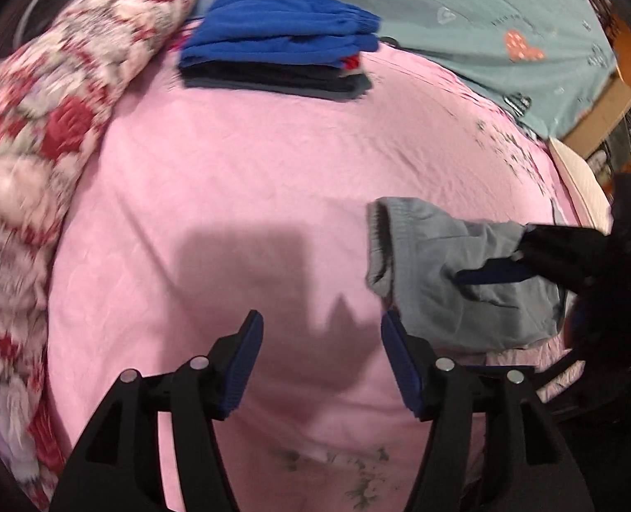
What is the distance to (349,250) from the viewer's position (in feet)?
0.678

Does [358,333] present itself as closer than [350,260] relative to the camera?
Yes

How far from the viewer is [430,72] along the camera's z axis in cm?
43.7

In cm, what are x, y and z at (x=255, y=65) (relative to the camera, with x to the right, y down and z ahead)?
(-7.0, -21.9, 22.6)

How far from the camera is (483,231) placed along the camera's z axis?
0.797 ft

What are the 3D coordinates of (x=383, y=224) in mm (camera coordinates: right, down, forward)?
(60, -28, 217)

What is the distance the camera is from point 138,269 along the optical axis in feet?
0.497

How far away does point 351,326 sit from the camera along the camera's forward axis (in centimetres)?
17.9

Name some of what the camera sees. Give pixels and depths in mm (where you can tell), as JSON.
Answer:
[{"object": "bed", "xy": [238, 173], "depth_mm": 209}, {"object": "floral quilt", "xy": [53, 112]}, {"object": "grey pants", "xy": [457, 289]}]

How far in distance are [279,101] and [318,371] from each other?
28.9 cm

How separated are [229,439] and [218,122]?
0.282 meters

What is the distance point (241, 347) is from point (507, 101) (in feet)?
3.102

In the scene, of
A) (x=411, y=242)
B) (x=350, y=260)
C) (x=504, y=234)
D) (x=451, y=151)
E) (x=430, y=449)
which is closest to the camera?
(x=430, y=449)

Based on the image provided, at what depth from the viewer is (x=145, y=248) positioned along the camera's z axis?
6.27 inches

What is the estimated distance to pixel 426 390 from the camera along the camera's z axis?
0.198ft

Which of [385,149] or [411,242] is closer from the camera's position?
[411,242]

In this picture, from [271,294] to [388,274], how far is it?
0.091 meters

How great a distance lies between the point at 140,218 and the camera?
0.167 m
